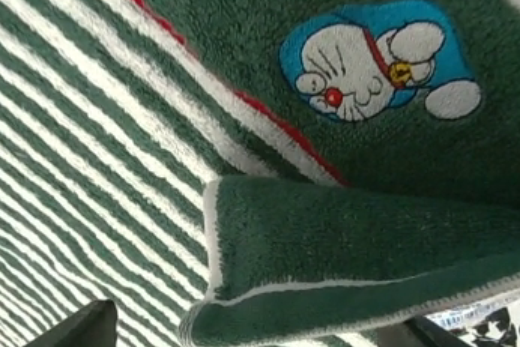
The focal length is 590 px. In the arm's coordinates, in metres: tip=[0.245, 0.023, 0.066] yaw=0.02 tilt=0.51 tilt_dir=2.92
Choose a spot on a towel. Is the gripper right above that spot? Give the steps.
Towel: pixel (281, 113)
Spot straight below the gripper: (270, 279)
Offset right in the image ≈ -0.018 m
Offset up in the image ≈ 0.024 m
Image right, in the arm's axes = (cos(yaw), sin(yaw)) = (cos(0.02), sin(0.02)) = (1.000, 0.020)
Image up, in the arm's axes = (-sin(yaw), cos(yaw)) = (-0.020, 1.000)
Move = offset right × image right + offset up × image up = -0.018 × (1.000, 0.020) + 0.024 × (-0.020, 1.000) = (-0.018, 0.024) m
New position = tip + move = (0.245, 0.023) + (-0.018, 0.024) = (0.227, 0.047) m
Distance to move = √((-0.018)² + 0.024²) = 0.030 m
Lined up (within 0.02 m)? 0.030 ≥ 0.02, so no
